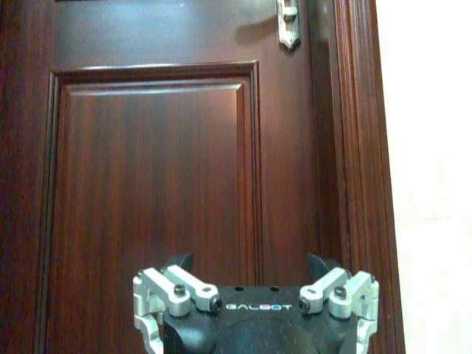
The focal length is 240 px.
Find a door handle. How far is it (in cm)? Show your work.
Location: (285, 36)
Opposite edges: (278, 25), (299, 24)
Apparent size = √((299 - 278)² + (25 - 24)²) = 21 px
Physical size ≈ 4.3 cm
Distance from the camera = focal length × physical size / apparent size = 240 × 4.3 / 21 = 49.1 cm
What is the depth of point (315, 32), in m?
0.492
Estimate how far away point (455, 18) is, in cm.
41.2
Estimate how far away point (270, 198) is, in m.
0.481
